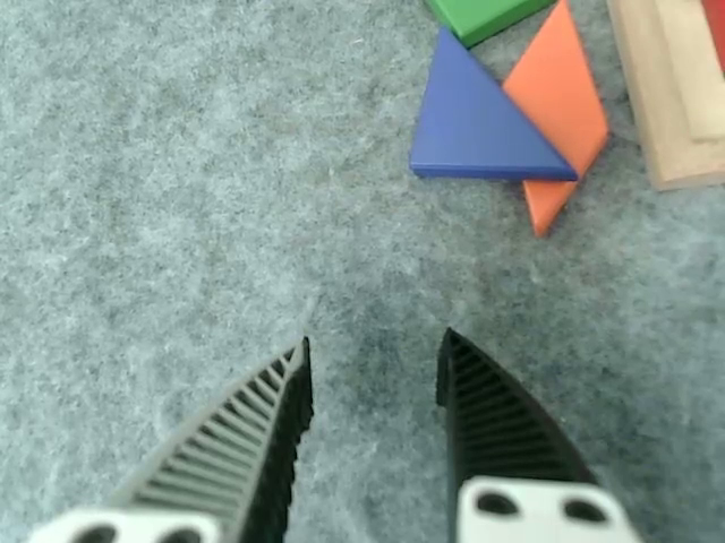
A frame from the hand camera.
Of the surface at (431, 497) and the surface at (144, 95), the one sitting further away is the surface at (144, 95).
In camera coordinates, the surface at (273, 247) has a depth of 0.161 meters.
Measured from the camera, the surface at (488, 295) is 0.148 meters away.
